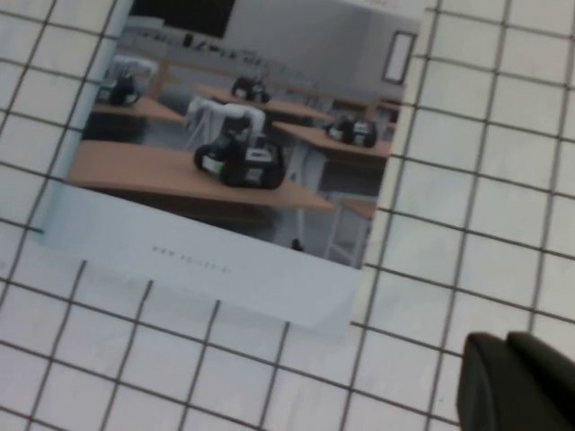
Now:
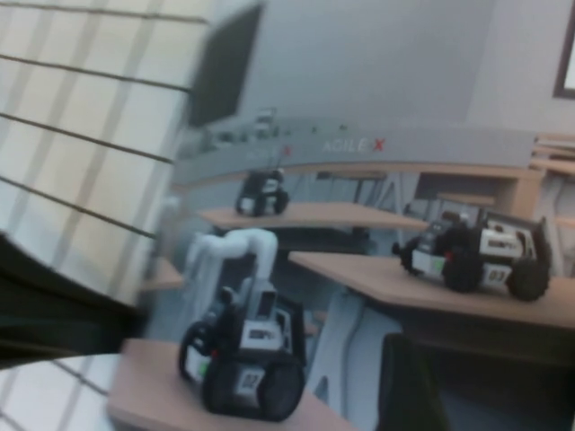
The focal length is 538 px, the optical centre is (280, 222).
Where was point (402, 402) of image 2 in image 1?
on the gripper
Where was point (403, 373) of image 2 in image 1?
on the gripper
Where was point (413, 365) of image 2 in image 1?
on the gripper
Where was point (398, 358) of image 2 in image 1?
on the gripper
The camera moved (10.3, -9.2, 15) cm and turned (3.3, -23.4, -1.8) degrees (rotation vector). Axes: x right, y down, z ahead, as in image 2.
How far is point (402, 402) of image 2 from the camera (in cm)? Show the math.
Same point in image 1: it moves with the camera, so can't triangulate
Estimated depth: about 8.5 cm
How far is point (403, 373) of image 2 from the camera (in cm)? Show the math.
Same point in image 1: it moves with the camera, so can't triangulate
Estimated depth: about 9.4 cm
